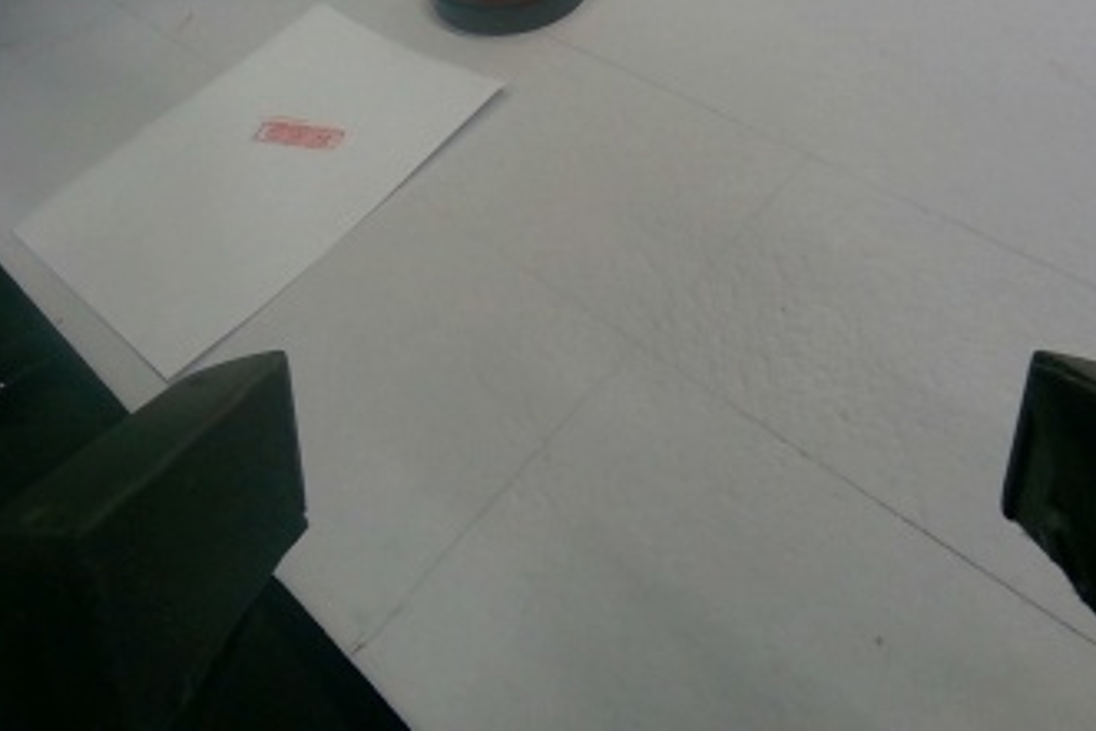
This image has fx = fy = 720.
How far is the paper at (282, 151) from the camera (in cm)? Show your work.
True size ≈ 14.9 cm
Edges: (89, 306), (410, 50)
Size in the image = √((410 - 89)² + (306 - 50)²) = 411 px
Distance = focal length · true size / size in the image = 720 · 14.9 / 411 = 26.1 cm
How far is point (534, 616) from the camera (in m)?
0.169
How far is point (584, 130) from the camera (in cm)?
25.4
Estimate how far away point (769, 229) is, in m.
0.222
